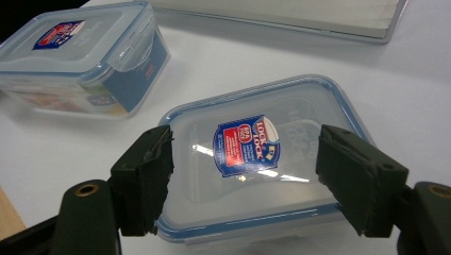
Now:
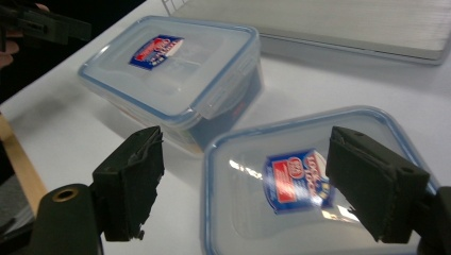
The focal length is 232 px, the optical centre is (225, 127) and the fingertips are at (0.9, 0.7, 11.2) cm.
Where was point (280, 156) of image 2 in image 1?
[231, 124]
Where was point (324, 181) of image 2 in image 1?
[271, 143]
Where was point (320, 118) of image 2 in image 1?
[272, 87]
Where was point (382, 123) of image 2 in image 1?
[327, 90]
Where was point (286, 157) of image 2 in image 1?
[237, 125]
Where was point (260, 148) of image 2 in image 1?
[212, 118]
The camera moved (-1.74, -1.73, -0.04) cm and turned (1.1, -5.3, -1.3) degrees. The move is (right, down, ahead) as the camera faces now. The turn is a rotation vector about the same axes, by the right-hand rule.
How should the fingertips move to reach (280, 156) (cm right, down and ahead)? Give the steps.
In image 1: (231, 124)
Lens distortion: small
With the camera's turn undone = (231, 124) rotated by (-1.1, 5.3, 1.3) degrees = (253, 129)
Disparity in x = 253 - 280 = -27 px
Pixels from centre = 253 - 225 = 28 px
Depth = (focal length * move right - pixels from centre * move ahead) / disparity = (232 * (-1.74) - 28 * (-0.04)) / (-27) = (-403.68 - (-1.12)) / (-27) = -402.56 / (-27) = 14.9 cm
Right of the camera = (x - centre x) * depth / focal length = (280 - 225) * 14.9 / 232 = 3.5 cm
Down from the camera = (y - centre y) * depth / focal length = (156 - 127) * 14.9 / 232 = 1.9 cm
From the fingertips = (right, down, depth) - fingertips = (3.5, 1.9, 14.9) - (0.9, 0.7, 11.2) = (2.6, 1.2, 3.7) cm
Is that point where the fingertips would close? no
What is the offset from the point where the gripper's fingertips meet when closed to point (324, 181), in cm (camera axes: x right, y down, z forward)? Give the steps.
In image 1: (271, 143)
Lens distortion: small
With the camera's turn undone = (271, 143) rotated by (-1.1, 5.3, 1.3) degrees = (293, 149)
Disparity in y = 149 - 181 = -32 px
Pixels from centre = 149 - 127 = 22 px
Depth = (focal length * move down - pixels from centre * move ahead) / disparity = (232 * (-1.73) - 22 * (-0.04)) / (-32) = (-401.36 - (-0.88)) / (-32) = -400.48 / (-32) = 12.5 cm
Right of the camera = (x - centre x) * depth / focal length = (324 - 225) * 12.5 / 232 = 5.3 cm
Down from the camera = (y - centre y) * depth / focal length = (181 - 127) * 12.5 / 232 = 2.9 cm
From the fingertips = (right, down, depth) - fingertips = (5.3, 2.9, 12.5) - (0.9, 0.7, 11.2) = (4.4, 2.2, 1.3) cm
Is that point where the fingertips would close? no
